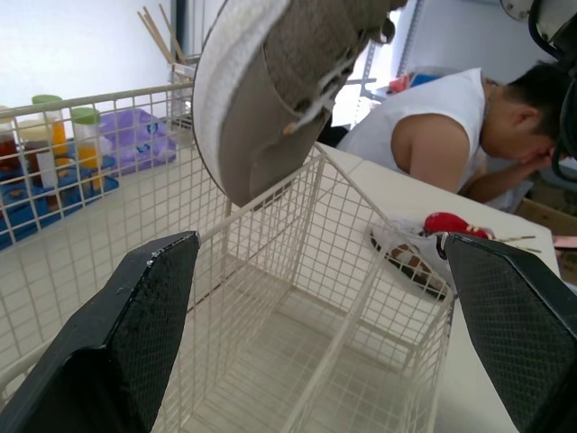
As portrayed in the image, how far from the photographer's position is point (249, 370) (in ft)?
1.059

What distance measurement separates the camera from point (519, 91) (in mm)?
791

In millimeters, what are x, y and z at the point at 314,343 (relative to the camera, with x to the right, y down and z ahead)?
(29, 128, 359)

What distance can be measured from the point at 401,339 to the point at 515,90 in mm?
724

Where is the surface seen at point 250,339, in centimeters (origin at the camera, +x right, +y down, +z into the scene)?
(-3.6, 12.1, 35.0)

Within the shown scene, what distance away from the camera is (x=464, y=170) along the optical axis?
85.0 centimetres

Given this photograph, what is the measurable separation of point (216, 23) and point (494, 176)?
3.156 ft

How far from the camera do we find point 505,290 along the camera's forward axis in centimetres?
7.3

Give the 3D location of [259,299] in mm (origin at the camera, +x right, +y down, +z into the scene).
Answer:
(-27, 83, 359)

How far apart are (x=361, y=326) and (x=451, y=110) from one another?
622mm

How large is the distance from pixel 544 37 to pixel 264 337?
0.348 metres

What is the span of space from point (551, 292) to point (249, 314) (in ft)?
1.000

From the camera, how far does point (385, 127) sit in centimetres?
85.9

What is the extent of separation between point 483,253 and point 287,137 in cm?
15.0

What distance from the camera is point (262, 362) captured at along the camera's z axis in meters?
0.332

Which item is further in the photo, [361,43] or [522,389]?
[361,43]

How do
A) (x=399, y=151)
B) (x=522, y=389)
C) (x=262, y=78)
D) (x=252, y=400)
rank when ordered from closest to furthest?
(x=522, y=389), (x=262, y=78), (x=252, y=400), (x=399, y=151)

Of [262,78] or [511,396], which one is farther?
[262,78]

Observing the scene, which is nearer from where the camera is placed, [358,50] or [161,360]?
[161,360]

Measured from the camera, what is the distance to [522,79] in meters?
0.794

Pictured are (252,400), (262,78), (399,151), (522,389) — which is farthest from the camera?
(399,151)

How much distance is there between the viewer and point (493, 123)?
2.690 ft

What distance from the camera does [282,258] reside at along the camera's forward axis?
37.3 cm
